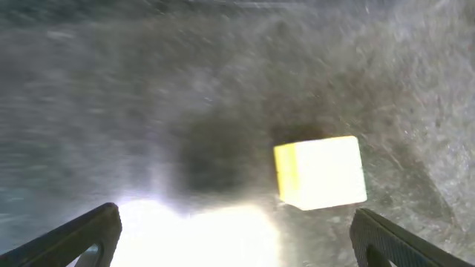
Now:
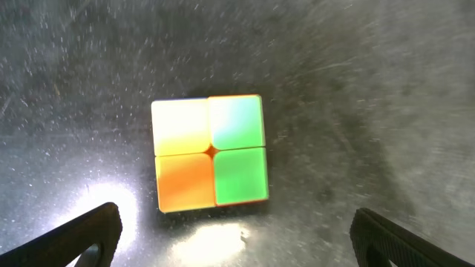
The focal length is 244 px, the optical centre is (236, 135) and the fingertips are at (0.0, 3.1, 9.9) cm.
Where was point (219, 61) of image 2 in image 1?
[308, 109]
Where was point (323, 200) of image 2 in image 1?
[385, 205]
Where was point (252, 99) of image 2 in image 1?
[352, 139]
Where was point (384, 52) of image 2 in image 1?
[419, 96]
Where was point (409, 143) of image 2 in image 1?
[444, 162]
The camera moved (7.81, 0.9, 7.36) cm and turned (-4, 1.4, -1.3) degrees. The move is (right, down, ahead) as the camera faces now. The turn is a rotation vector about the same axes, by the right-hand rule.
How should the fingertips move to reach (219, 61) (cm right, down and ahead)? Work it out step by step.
In image 1: (308, 109)
Lens distortion: small
Corrected for the turn = (308, 109) rotated by (4, -1.4, 1.3) degrees = (303, 93)
Parallax in x = 303 - 219 = 84 px
Pixels from centre = 303 - 236 = 67 px
Depth = (focal length * move right - pixels from centre * move ahead) / parallax = (244 * 7.81 - 67 * 7.36) / 84 = (1905.64 - 493.12) / 84 = 1412.52 / 84 = 16.8 cm
Right of the camera = (x - centre x) * depth / focal length = (219 - 236) * 16.8 / 244 = -1.2 cm
Down from the camera = (y - centre y) * depth / focal length = (61 - 135) * 16.8 / 244 = -5.1 cm
From the fingertips = (right, down, depth) - fingertips = (-1.2, -5.1, 16.8) - (0.0, 3.1, 9.9) = (-1.2, -8.2, 6.9) cm
Between the fingers? no
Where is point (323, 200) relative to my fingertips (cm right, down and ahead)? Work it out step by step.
In image 1: (385, 205)
Lens distortion: small
Corrected for the turn = (385, 205) rotated by (4, -1.4, 1.3) degrees = (373, 189)
Parallax in x = 373 - 323 = 50 px
Pixels from centre = 373 - 236 = 137 px
Depth = (focal length * move right - pixels from centre * move ahead) / parallax = (244 * 7.81 - 137 * 7.36) / 50 = (1905.64 - 1008.32) / 50 = 897.32 / 50 = 17.9 cm
Right of the camera = (x - centre x) * depth / focal length = (323 - 236) * 17.9 / 244 = 6.4 cm
Down from the camera = (y - centre y) * depth / focal length = (200 - 135) * 17.9 / 244 = 4.8 cm
From the fingertips = (right, down, depth) - fingertips = (6.4, 4.8, 17.9) - (0.0, 3.1, 9.9) = (6.4, 1.7, 8.0) cm
Between the fingers? no
